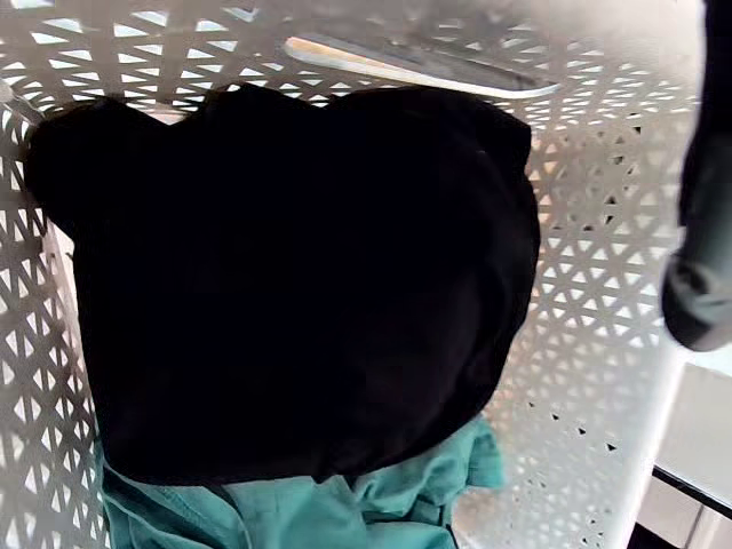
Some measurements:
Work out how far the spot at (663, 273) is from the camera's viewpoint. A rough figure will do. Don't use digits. One hundred twenty-two millimetres
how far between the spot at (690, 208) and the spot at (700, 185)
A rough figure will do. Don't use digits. Six millimetres
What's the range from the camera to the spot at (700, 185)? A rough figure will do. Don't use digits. Sixty-nine millimetres
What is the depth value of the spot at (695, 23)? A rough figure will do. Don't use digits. One hundred twenty millimetres
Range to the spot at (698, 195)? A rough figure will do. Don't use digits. Sixty-nine millimetres
